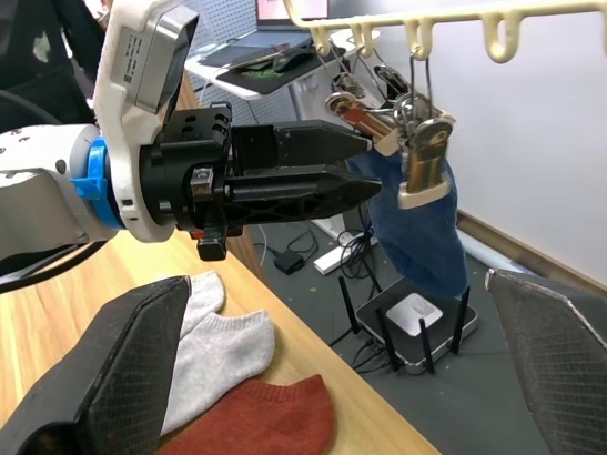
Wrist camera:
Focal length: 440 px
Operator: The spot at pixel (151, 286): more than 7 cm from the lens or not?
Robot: yes
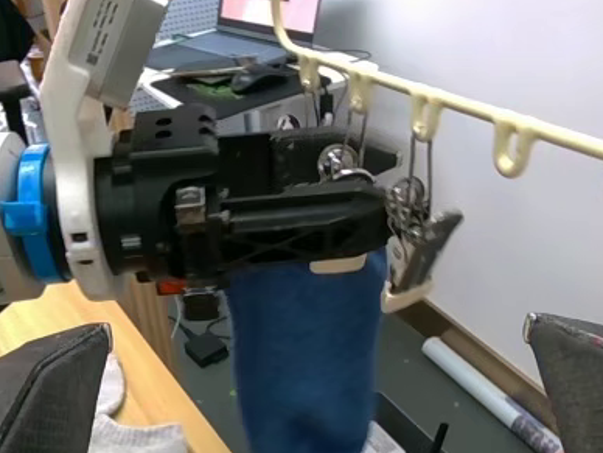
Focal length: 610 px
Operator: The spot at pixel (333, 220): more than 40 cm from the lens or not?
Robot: no
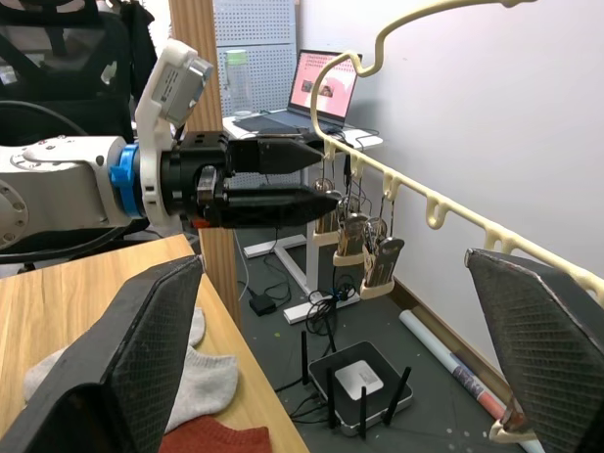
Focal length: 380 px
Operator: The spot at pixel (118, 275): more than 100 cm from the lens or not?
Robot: no
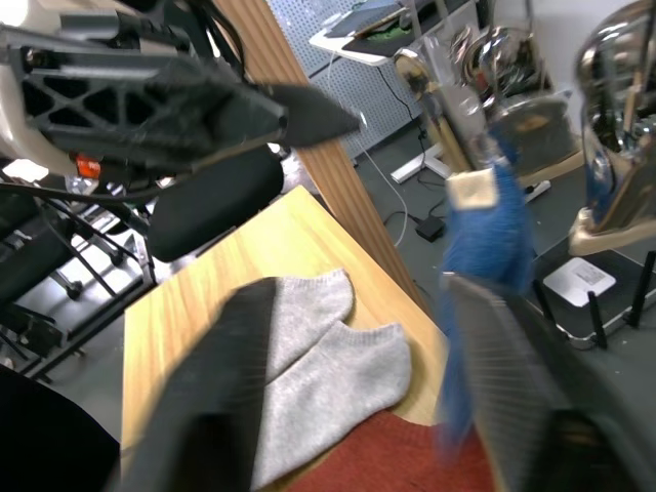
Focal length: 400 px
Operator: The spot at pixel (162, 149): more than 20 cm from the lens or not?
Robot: no
